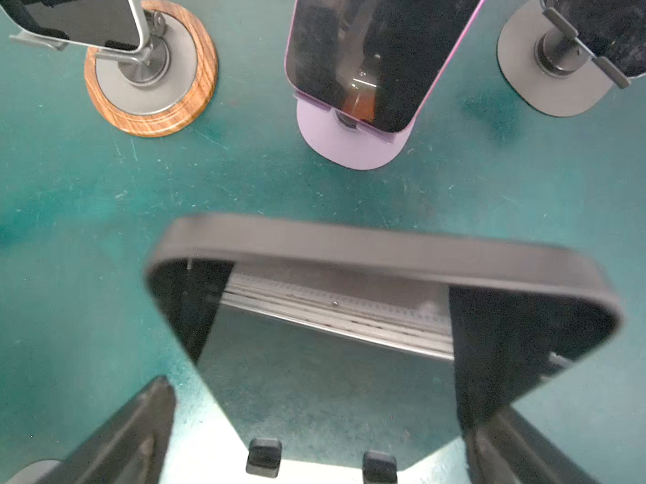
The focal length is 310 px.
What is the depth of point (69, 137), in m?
0.228
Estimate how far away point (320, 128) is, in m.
0.220
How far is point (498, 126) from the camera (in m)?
0.218
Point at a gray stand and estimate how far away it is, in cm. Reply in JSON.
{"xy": [550, 68], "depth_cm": 21.6}
